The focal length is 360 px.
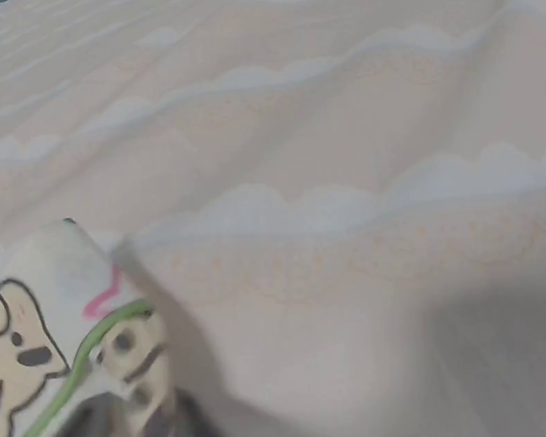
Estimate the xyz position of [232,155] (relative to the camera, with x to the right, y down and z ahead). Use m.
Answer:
(-0.013, -0.021, 0.121)

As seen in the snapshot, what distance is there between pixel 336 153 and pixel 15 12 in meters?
0.703

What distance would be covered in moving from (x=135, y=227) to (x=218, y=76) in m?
0.084

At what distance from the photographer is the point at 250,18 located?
18.5cm

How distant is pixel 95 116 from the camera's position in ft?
0.532

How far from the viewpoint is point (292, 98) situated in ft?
0.446

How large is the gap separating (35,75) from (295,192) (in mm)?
269

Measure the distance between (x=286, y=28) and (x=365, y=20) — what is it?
38 millimetres

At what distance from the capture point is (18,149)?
16.1 centimetres

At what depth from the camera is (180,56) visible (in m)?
0.176

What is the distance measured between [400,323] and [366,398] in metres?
0.017

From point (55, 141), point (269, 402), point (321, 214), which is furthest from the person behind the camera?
point (55, 141)

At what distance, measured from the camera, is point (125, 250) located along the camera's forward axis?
0.333ft

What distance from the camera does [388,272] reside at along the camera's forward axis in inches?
3.41

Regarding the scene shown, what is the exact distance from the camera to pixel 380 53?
0.474 feet

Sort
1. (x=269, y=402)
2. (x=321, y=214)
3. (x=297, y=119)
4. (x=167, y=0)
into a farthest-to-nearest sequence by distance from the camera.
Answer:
(x=167, y=0)
(x=297, y=119)
(x=321, y=214)
(x=269, y=402)

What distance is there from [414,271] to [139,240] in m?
0.076

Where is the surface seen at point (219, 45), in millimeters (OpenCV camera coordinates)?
(-23, -88, 174)

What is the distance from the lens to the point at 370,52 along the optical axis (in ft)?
0.480

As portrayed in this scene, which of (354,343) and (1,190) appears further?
(1,190)

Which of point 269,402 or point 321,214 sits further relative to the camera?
point 321,214

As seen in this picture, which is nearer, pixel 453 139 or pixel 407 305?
pixel 407 305

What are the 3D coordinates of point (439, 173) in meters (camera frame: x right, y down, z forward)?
(0.046, -0.012, 0.101)
